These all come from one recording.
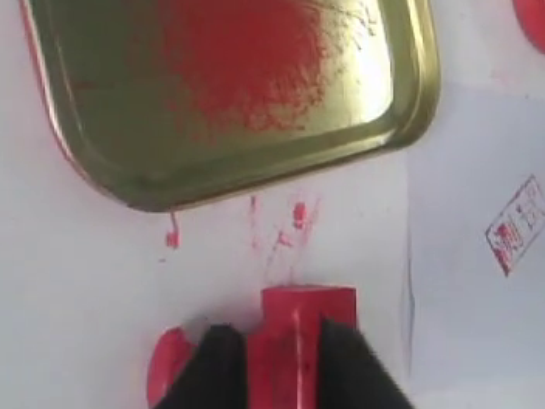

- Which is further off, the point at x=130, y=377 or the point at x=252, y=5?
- the point at x=252, y=5
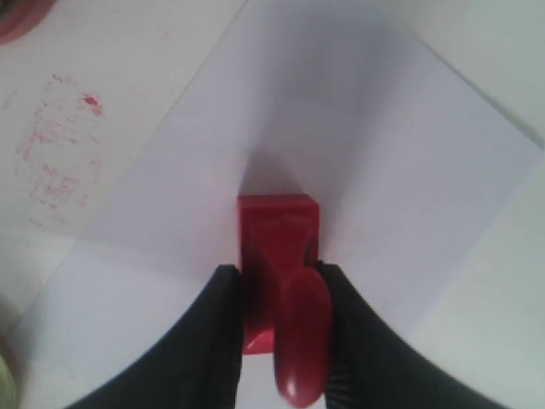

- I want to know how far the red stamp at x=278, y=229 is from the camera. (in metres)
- about 0.120 m
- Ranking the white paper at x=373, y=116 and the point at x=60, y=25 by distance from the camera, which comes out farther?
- the white paper at x=373, y=116
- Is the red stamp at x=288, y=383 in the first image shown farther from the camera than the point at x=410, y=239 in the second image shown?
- yes
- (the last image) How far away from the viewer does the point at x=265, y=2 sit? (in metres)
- about 0.124 m
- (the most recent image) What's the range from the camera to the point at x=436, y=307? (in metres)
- about 0.155 m
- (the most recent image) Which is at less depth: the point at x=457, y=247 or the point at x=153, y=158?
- the point at x=153, y=158
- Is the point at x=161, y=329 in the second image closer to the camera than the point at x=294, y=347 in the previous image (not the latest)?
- yes
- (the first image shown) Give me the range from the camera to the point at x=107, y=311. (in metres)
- about 0.179 m
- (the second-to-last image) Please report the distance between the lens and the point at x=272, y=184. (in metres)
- about 0.213 m
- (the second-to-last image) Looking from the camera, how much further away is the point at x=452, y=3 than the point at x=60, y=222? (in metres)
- about 0.098 m
